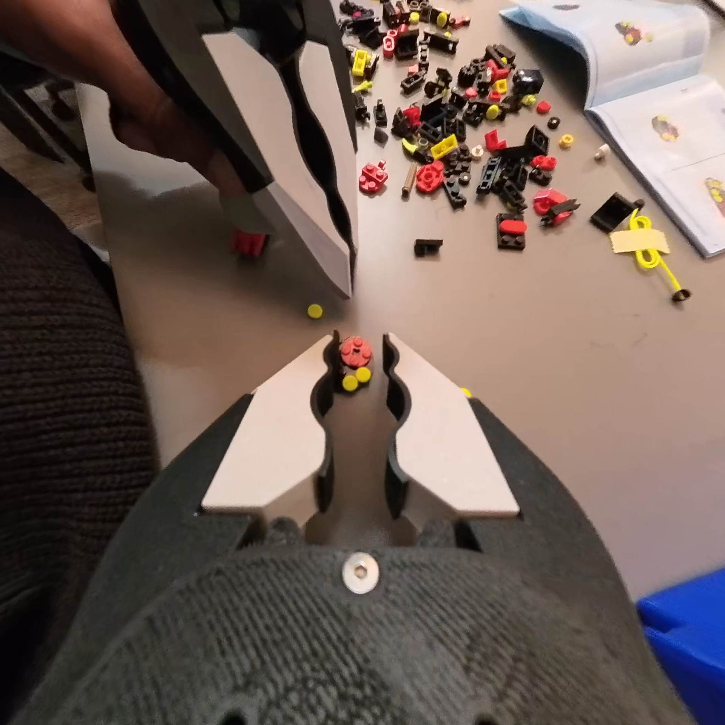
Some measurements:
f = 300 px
Operator: Which of point (126, 204) and point (91, 330) is the camera farther from?
[1] point (126, 204)
[2] point (91, 330)
Robot: [1]
Operator: Need depth of point (384, 555) from the camera.
[1] 5.2 cm
[2] 8.3 cm
[3] 21.1 cm
[4] 13.2 cm
Robot: [1]
Operator: Depth of point (637, 461) from the viewer?
[1] 15.4 cm
[2] 8.9 cm
Robot: [1]
Operator: Is point (17, 99) nearer to the camera than point (26, 2), or the other way round?
[1] point (17, 99)
[2] point (26, 2)
Robot: [2]
Operator: What is the distance between the camera and point (295, 470)?
[1] 7.1 cm
[2] 19.2 cm
[3] 11.7 cm
[4] 31.7 cm
Robot: [1]
